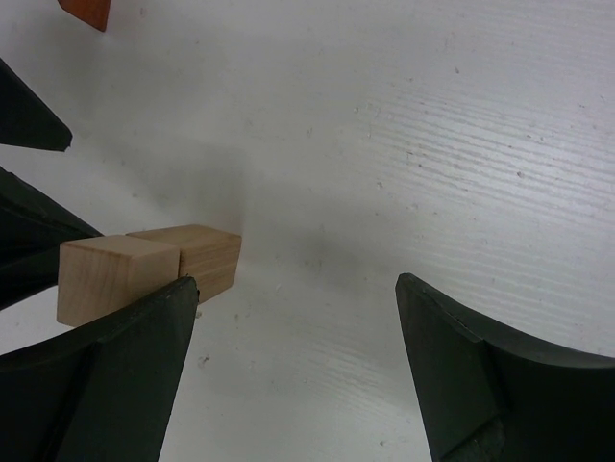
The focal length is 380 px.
Judge whether point (x=226, y=241) lies more than 45 centimetres away from the camera.
Answer:
No.
Range to point (x=76, y=415)? No need to be exact. Don't use digits.
Answer:
Seven centimetres.
Measure how far point (x=61, y=136) and point (x=507, y=86) are from each other. No need to be exact. Don't use digits.
Answer:
Twenty-three centimetres.
Which would the camera see as farther away: point (x=182, y=129) or point (x=163, y=407)?
Answer:
Point (x=182, y=129).
Estimate depth: point (x=301, y=446). No need to be exact. Don't use digits.
Answer:
Twenty-one centimetres.
How far back from the lens is point (x=507, y=86)? No need to be exact. Don't use digits.
Answer:
Seventeen centimetres.
Estimate how far point (x=163, y=407) lies from point (x=301, y=446) in the physical scene. No need to be exact. Don't use digits.
Answer:
Thirteen centimetres.
